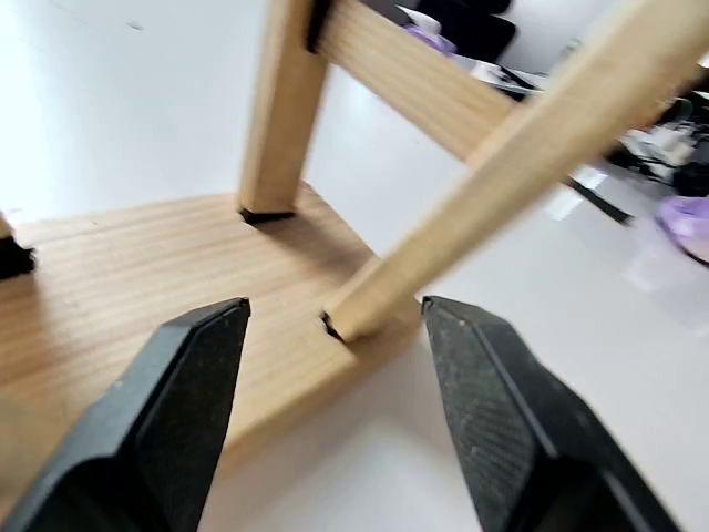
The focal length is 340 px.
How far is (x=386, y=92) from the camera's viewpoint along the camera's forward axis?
14.1 centimetres

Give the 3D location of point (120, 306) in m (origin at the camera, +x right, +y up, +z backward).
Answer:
(-0.094, -0.009, -0.139)

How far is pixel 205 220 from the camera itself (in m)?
0.187

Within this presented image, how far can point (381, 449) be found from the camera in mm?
156

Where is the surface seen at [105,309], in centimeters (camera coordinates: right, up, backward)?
(-9.8, -1.0, -13.6)

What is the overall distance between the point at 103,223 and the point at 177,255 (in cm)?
3.8

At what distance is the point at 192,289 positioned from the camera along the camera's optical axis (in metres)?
0.155

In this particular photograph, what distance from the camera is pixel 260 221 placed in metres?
0.202

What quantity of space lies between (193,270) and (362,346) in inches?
3.52

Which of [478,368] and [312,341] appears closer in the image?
[478,368]

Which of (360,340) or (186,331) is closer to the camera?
(186,331)

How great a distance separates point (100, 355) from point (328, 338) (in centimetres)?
9.0

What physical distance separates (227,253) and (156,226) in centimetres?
3.7

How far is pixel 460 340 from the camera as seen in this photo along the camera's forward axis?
0.075m

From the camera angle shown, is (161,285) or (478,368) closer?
(478,368)

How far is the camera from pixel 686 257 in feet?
1.518

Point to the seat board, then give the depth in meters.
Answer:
[123,277], 0.148 meters

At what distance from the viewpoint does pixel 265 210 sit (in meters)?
0.200
